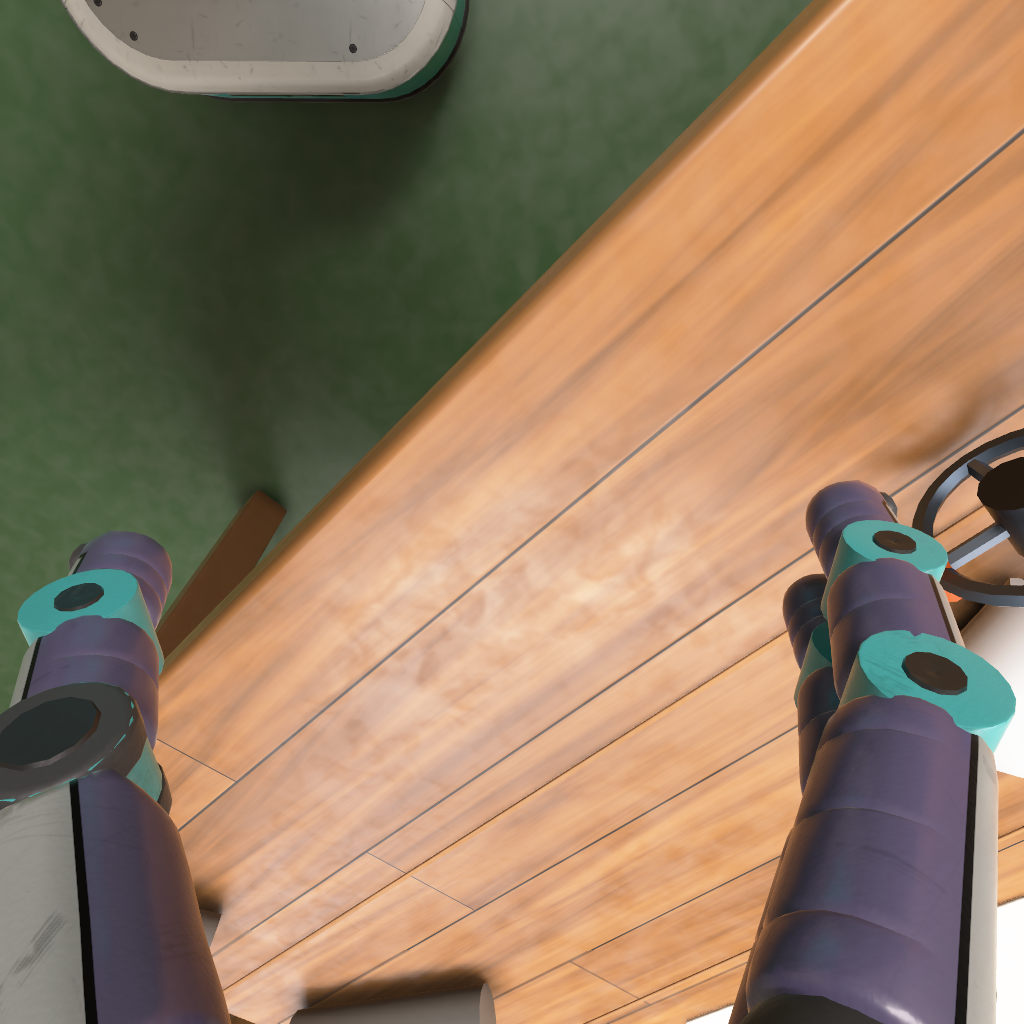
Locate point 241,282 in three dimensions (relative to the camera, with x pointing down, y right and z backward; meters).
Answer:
(-0.377, -0.444, -1.066)

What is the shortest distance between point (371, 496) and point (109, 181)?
36.32 inches

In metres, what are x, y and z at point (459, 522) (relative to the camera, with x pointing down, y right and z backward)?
(0.007, -0.034, -0.425)

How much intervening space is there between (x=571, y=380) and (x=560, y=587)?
0.149 meters

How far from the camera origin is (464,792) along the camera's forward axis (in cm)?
56.1

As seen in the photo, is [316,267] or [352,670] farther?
[316,267]

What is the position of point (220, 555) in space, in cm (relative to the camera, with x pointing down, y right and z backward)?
(7.2, -48.0, -107.0)

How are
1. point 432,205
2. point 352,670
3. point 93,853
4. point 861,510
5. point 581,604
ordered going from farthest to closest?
point 432,205 → point 352,670 → point 581,604 → point 861,510 → point 93,853

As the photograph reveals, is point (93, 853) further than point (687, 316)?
No

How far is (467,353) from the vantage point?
40.0 cm

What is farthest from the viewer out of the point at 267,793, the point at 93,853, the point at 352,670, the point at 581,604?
the point at 267,793

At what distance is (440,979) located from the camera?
28.42 inches

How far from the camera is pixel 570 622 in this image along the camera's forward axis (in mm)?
467

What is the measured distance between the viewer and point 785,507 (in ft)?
1.379

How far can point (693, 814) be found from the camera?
578mm

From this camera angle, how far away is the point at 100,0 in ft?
2.256

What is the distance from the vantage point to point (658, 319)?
14.16 inches

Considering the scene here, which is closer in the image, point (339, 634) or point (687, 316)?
point (687, 316)

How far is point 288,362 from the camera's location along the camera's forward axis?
1.134m

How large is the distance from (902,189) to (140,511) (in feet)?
4.404

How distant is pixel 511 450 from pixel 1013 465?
27.0cm

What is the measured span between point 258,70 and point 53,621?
0.835m

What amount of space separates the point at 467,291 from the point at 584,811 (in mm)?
816
